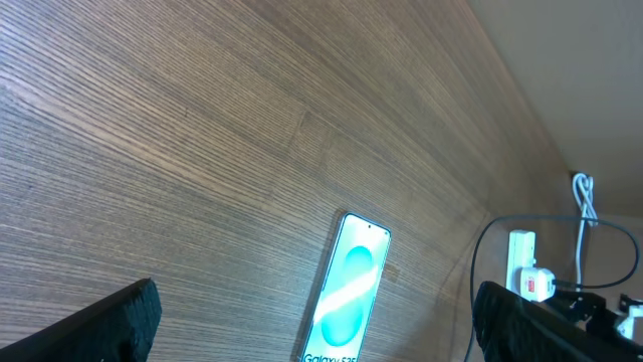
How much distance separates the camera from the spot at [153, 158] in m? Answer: ~0.209 meters
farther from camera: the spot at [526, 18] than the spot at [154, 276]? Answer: yes
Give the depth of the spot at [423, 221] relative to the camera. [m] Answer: ~0.393 meters
